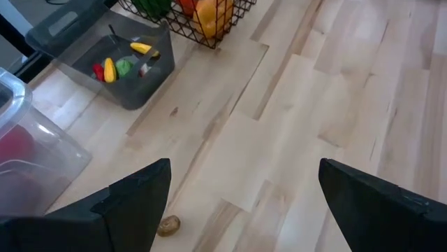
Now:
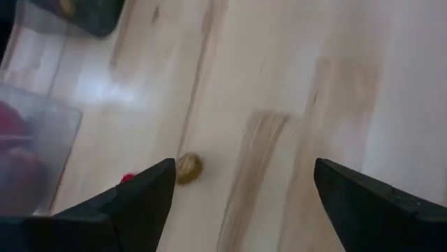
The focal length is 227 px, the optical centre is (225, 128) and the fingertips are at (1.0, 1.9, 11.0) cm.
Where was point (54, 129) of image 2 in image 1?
[60, 161]
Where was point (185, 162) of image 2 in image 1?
[170, 221]
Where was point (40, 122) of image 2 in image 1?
[48, 151]
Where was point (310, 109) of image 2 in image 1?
[253, 209]
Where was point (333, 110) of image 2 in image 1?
[265, 214]
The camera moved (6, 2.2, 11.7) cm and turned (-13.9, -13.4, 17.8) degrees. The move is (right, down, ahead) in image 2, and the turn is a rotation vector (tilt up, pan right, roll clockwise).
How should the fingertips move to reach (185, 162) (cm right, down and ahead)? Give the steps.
In image 1: (170, 221)
Lens distortion: small
With the camera's turn undone = (170, 221) rotated by (13.9, 13.4, -17.8) degrees = (246, 164)
Parallax in x = 246 - 185 = 61 px
Pixels from centre = 246 - 225 = 21 px
Depth = (focal length * move right - pixels from centre * move ahead) / parallax = (227 * 6 - 21 * 11.7) / 61 = (1362 - 245.7) / 61 = 1116.3 / 61 = 18.3 cm
Right of the camera = (x - centre x) * depth / focal length = (185 - 225) * 18.3 / 227 = -3.2 cm
Down from the camera = (y - centre y) * depth / focal length = (162 - 128) * 18.3 / 227 = 2.7 cm
Offset = (right, down, depth) - fingertips = (-3.2, 2.7, 18.3) - (1.0, 1.9, 11.0) = (-4.2, 0.8, 7.3) cm
Between the fingers? no
